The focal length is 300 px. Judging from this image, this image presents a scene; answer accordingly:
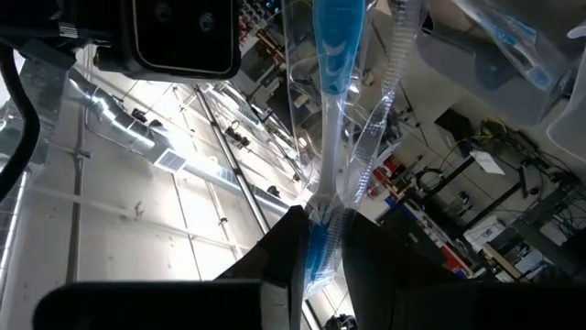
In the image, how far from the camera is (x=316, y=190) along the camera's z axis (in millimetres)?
92

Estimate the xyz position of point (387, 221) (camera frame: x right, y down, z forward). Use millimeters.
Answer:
(980, 568, 3155)

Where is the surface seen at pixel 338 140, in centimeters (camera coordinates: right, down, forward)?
(1.2, -0.8, 8.3)

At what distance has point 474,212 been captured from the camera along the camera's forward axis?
3028 mm

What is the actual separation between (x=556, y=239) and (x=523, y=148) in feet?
2.501

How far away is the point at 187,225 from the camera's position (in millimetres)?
3518

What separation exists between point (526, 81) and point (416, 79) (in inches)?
126.54

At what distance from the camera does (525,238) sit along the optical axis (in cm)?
237.0

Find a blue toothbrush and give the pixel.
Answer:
(336, 55)

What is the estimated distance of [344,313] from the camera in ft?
13.140

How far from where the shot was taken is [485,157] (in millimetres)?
2947

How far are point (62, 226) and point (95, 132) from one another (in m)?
1.496

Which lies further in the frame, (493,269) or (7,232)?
(493,269)

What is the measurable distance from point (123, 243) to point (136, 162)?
4.172ft

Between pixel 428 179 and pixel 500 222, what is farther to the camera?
pixel 428 179

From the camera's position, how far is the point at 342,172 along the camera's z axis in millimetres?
88

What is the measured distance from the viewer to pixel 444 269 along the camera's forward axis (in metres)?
0.062

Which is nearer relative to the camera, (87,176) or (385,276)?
(385,276)
